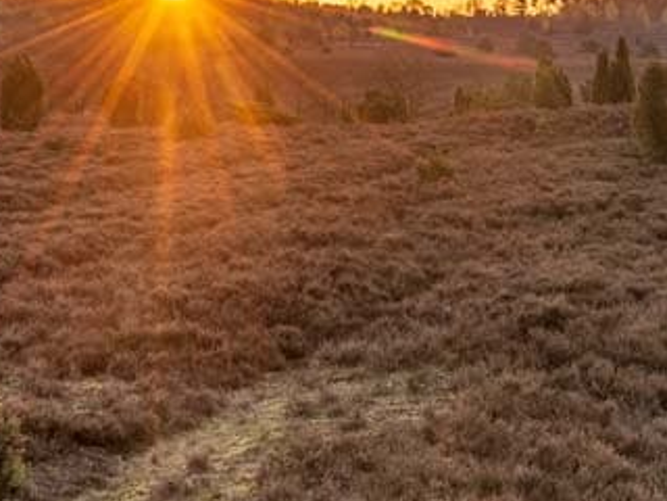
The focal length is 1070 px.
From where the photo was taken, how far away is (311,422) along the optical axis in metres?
15.2

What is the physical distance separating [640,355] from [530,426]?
4.17m

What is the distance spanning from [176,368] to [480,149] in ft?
107

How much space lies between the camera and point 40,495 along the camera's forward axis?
41.1 ft

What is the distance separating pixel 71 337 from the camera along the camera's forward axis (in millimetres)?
19033

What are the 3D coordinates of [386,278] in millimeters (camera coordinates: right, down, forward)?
(1148, 585, 24437)

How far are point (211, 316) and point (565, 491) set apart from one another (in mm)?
10135

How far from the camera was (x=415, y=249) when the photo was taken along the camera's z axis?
2758 centimetres

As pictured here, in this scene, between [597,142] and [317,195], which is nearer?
[317,195]

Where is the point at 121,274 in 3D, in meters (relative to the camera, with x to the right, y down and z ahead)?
(-4.85, 0.53, 24.19)

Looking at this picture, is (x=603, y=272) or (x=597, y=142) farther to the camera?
(x=597, y=142)

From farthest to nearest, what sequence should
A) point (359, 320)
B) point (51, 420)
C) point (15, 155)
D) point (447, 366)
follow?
point (15, 155), point (359, 320), point (447, 366), point (51, 420)

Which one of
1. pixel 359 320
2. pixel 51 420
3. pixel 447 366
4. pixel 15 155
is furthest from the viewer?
pixel 15 155

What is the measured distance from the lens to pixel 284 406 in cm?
1619

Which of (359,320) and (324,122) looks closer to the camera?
(359,320)

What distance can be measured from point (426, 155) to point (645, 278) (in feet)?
72.4

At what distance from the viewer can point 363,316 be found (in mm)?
21716

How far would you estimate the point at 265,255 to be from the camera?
26.2 m

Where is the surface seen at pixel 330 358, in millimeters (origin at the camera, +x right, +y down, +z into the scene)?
(-95, 1820, 18896)

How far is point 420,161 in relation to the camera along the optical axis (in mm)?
41238

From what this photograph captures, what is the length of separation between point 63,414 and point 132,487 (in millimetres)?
2312

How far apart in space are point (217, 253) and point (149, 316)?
608 cm

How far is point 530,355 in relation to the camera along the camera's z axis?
58.6 feet
